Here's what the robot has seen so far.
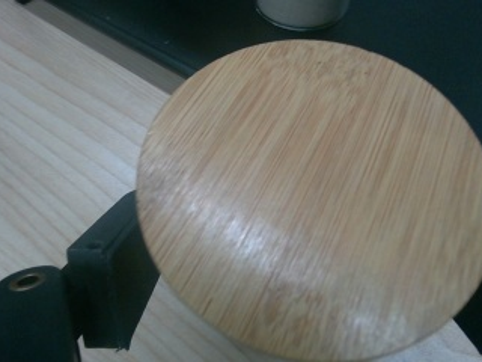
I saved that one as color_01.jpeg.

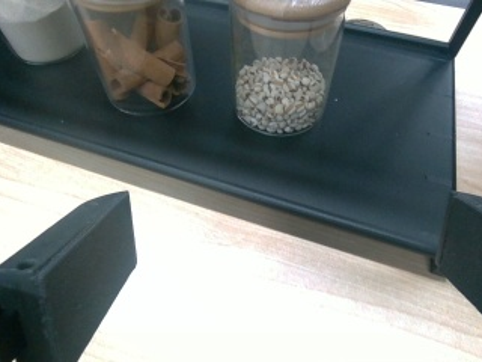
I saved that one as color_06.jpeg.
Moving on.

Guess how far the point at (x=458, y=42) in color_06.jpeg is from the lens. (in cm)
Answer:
25.9 cm
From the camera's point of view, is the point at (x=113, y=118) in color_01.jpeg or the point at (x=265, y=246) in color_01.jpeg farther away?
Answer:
the point at (x=113, y=118) in color_01.jpeg
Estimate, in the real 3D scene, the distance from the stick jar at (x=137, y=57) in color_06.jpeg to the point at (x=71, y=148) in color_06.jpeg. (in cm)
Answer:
8.2 cm
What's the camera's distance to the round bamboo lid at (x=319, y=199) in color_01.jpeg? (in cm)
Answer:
5.3 cm
